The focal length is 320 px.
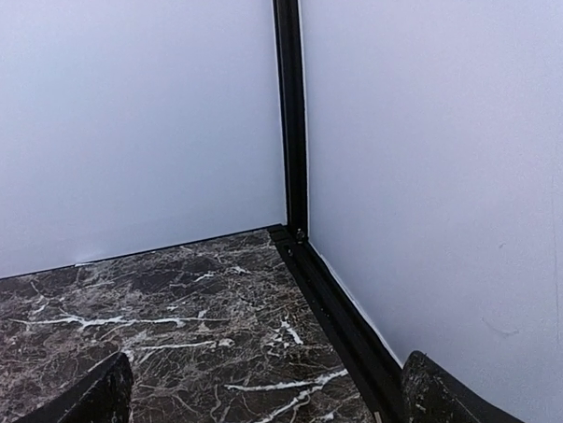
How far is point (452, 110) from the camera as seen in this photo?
20.1 centimetres

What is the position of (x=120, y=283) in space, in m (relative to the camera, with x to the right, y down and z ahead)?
(-0.229, 0.103, 0.411)

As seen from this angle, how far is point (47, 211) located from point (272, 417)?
1.510 ft

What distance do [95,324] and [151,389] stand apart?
0.14 meters

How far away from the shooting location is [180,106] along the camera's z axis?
0.44m

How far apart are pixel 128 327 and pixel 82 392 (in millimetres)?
317

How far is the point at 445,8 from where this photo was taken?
0.17 metres

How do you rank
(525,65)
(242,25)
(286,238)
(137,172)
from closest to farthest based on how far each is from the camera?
1. (525,65)
2. (242,25)
3. (137,172)
4. (286,238)

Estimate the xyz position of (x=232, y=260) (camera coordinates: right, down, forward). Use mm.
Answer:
(-70, 70, 457)

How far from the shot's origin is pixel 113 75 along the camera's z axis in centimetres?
39.0

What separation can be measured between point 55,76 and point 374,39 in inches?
16.90

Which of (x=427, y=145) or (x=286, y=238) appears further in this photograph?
(x=286, y=238)

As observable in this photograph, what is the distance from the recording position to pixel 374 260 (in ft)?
1.18

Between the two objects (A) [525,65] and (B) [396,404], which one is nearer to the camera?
(A) [525,65]

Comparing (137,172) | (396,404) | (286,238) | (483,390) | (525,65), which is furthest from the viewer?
(286,238)

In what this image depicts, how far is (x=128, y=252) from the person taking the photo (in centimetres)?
50.5

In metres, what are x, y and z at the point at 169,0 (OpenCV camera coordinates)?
(-0.157, -0.303, 0.370)

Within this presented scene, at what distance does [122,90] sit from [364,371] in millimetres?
473

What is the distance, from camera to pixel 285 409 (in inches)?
9.71

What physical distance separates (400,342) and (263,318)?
0.509 feet

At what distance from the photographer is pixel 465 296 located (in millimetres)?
218

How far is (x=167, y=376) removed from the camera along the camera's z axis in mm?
278
